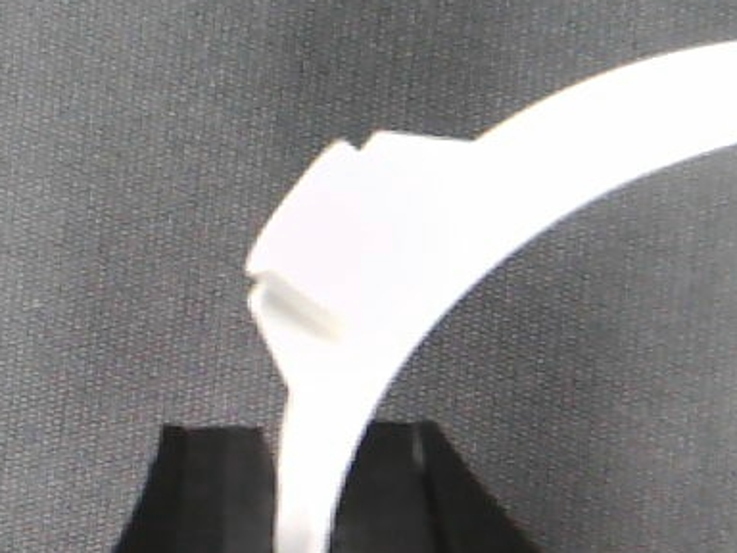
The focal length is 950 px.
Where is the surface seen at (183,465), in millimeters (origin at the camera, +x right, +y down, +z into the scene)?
(-21, 21, 107)

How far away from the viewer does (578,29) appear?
252 millimetres

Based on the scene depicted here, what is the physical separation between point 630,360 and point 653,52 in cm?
8.0

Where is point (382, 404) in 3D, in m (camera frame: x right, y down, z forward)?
(0.004, 0.034, 0.257)

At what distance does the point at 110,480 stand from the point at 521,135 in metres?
0.19

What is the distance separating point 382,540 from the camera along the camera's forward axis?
9.7cm

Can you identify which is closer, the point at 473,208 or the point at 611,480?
the point at 473,208

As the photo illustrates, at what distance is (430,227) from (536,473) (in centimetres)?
16.8

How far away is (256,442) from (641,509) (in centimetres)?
17.0

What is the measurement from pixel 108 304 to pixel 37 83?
64mm

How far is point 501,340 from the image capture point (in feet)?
0.83

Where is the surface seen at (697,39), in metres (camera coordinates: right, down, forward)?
(0.084, -0.061, 0.252)

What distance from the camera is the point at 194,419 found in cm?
25.6

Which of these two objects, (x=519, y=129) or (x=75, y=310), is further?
(x=75, y=310)

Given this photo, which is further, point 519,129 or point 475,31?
point 475,31

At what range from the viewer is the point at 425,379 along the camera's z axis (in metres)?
0.26

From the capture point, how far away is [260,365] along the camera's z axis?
25.6 cm

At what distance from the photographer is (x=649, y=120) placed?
0.336ft

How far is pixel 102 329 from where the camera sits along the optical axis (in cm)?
25.7

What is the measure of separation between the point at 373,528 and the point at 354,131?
169mm

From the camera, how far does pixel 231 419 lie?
0.26m
